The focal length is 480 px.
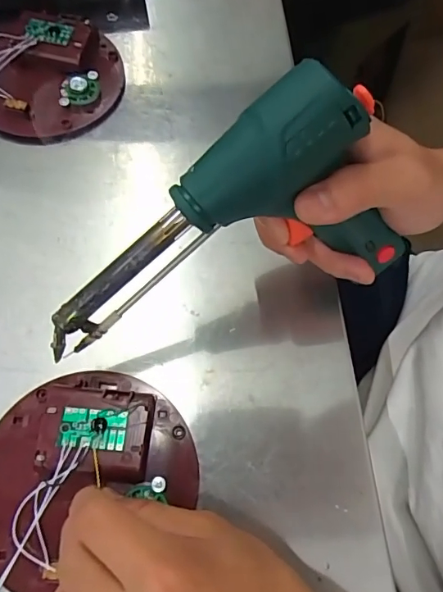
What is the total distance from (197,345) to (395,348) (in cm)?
16.5

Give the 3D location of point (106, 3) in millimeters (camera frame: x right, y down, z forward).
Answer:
(-102, -260, 422)

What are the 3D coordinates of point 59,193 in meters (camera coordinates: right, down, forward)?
(-0.118, -0.076, 0.351)

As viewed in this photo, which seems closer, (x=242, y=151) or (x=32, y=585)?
(x=242, y=151)

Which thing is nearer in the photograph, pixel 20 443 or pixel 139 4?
pixel 20 443

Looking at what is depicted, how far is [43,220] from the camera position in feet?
1.118

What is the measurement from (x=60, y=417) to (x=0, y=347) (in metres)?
0.072

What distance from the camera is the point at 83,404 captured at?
0.274 metres

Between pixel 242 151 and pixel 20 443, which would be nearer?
pixel 242 151

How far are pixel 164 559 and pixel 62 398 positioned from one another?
11.8 centimetres

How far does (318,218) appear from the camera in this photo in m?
0.219

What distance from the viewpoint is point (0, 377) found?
305 millimetres

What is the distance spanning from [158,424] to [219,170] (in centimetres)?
16.0

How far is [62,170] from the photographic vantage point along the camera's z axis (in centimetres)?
35.8

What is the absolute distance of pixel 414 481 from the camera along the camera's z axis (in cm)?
31.5

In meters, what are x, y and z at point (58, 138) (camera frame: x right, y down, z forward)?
(-0.124, -0.121, 0.367)

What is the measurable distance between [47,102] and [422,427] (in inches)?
13.99

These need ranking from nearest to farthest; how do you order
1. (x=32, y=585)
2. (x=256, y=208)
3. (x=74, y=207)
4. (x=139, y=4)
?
(x=256, y=208)
(x=32, y=585)
(x=74, y=207)
(x=139, y=4)

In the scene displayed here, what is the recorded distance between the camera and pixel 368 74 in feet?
3.685

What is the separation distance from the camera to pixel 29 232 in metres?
0.338

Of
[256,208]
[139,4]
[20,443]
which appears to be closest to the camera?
[256,208]

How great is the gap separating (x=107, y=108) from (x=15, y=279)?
152 mm

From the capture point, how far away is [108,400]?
277 millimetres
